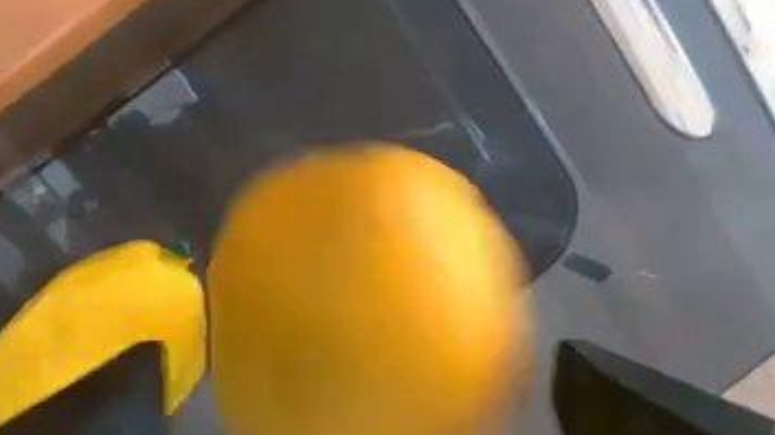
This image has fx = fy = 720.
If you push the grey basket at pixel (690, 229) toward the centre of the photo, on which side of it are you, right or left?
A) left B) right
B
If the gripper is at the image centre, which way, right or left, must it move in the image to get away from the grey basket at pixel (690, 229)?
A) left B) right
A
